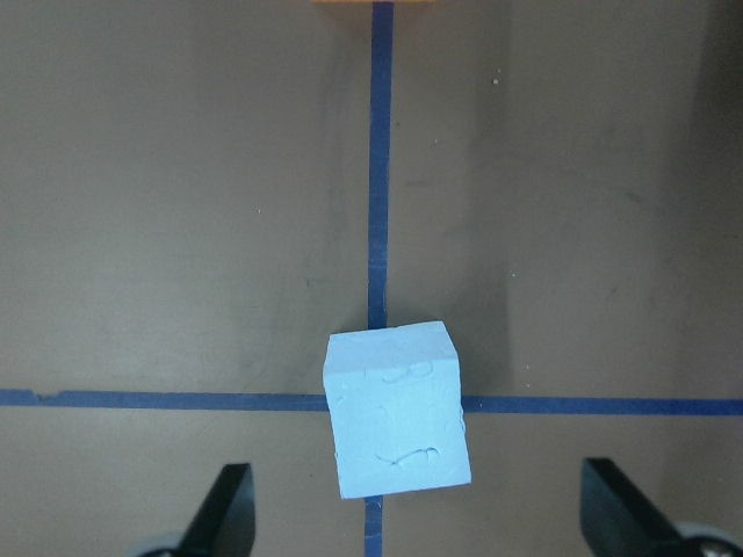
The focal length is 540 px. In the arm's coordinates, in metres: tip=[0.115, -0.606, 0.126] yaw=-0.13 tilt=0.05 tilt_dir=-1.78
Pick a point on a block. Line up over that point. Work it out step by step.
Block: pixel (390, 380)
Going straight down, the gripper lands at: (402, 386)
Error right in the image ≈ -0.004 m
Error up in the image ≈ 0.003 m
Image right, in the arm's axes = (cos(yaw), sin(yaw)) = (cos(-0.13), sin(-0.13)) = (0.992, -0.130)
Image up, in the arm's axes = (-sin(yaw), cos(yaw)) = (0.130, 0.992)
Move = error right × image right + error up × image up = -0.004 × (0.992, -0.130) + 0.003 × (0.130, 0.992) = (-0.004, 0.003) m
Goal = tip + move = (0.115, -0.606) + (-0.004, 0.003) = (0.111, -0.603) m
Distance to move = √((-0.004)² + 0.003²) = 0.005 m
Lined up before the move (within 0.02 m)? 0.005 < 0.02, so yes
